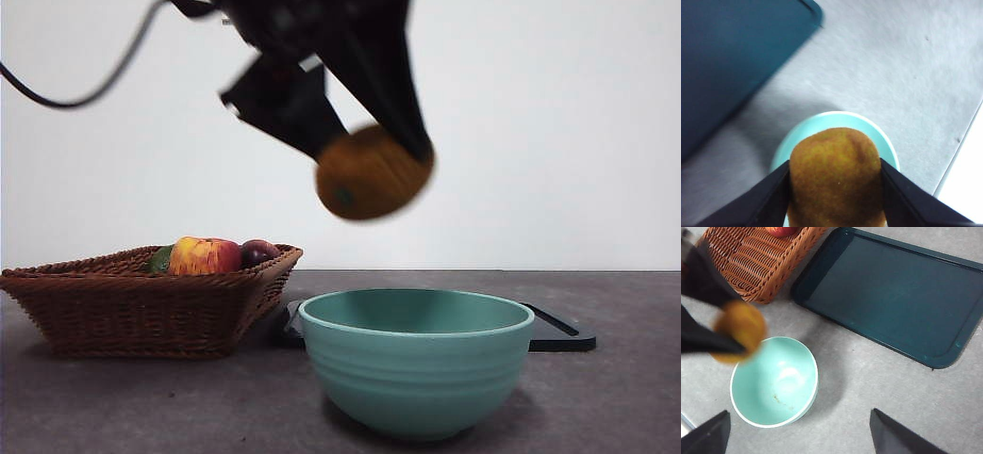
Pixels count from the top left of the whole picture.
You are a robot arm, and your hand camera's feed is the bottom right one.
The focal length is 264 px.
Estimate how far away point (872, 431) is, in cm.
11.9
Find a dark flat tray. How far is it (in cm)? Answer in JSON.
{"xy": [892, 293], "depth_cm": 38.8}
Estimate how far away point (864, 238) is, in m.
0.440
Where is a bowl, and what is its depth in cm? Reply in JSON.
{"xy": [775, 382], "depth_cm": 39.7}
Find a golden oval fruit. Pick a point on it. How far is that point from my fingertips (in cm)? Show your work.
Where the fingertips would meet: at (802, 418), depth ≈ 12.3 cm
Golden oval fruit: at (739, 330), depth ≈ 23.2 cm
Ahead = object depth - fingertip depth = 23.2 - 12.3 = 10.9 cm
Right of the fingertips ≈ -5.4 cm
Down from the fingertips ≈ -5.0 cm
Total distance = √(ahead² + right² + down²) = √(10.9² + (-5.4)² + (-5.0)²) = 13.2 cm
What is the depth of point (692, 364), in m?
0.455
